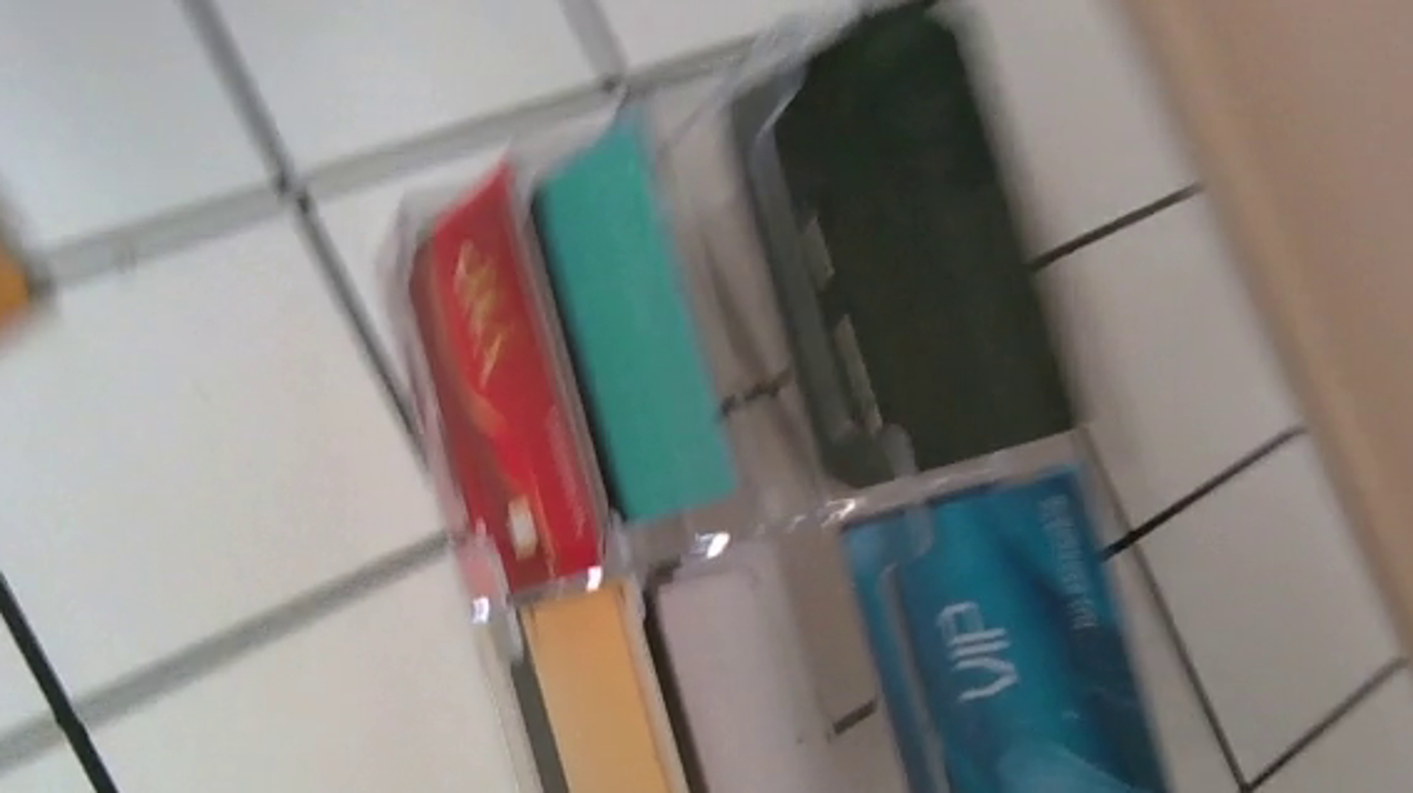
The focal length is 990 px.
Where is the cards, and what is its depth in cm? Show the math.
Pixel: (504, 402)
Edge pixels: (443, 213), (542, 579)
Size in the image = sqrt((542 - 443)**2 + (579 - 213)**2) = 379 px
Actual size ~ 9.1 cm
Distance = focal length * actual size / size in the image = 990 * 9.1 / 379 = 23.8 cm
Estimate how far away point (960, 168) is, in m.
0.19
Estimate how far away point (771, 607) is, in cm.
20.7
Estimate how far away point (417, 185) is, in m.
0.27
